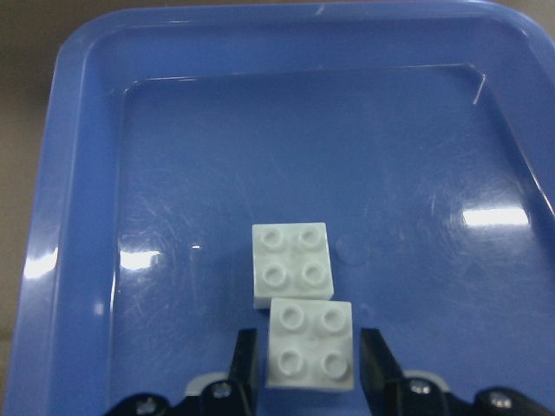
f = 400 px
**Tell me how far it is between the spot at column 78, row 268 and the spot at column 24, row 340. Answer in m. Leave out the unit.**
0.033

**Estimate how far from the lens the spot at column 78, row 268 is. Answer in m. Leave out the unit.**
0.161

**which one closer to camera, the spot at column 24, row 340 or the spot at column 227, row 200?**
spot at column 24, row 340

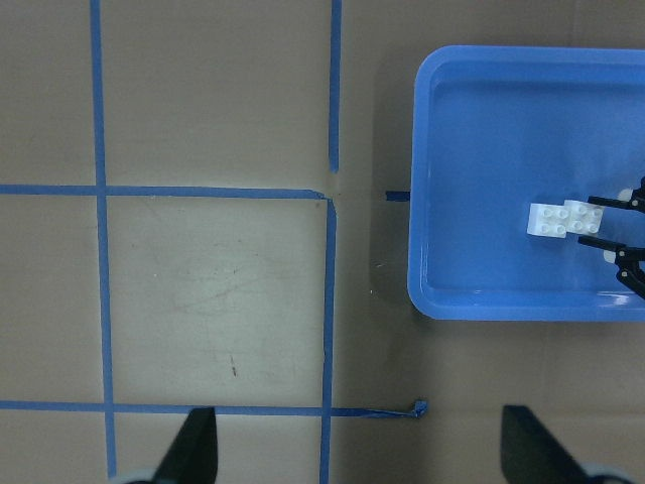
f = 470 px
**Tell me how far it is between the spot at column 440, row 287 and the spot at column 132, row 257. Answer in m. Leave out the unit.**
0.331

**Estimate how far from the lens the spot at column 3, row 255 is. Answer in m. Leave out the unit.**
0.496

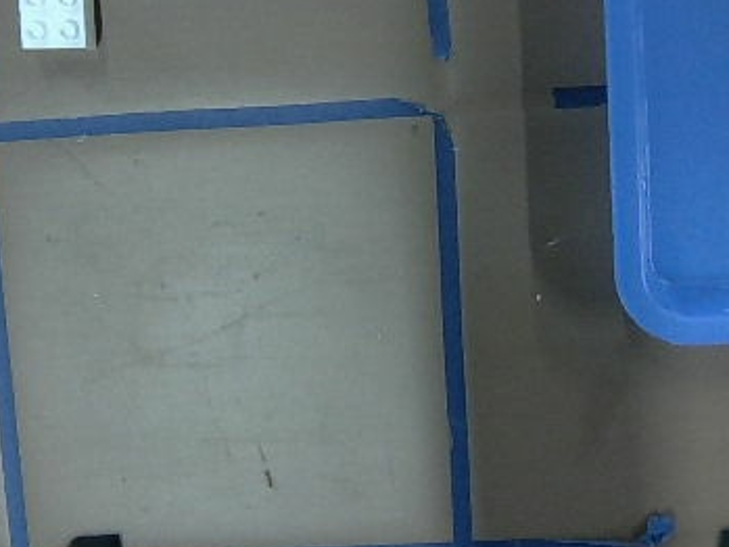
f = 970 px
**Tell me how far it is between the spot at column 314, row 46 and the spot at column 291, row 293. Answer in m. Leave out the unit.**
0.127

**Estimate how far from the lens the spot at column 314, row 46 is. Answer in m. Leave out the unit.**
0.474

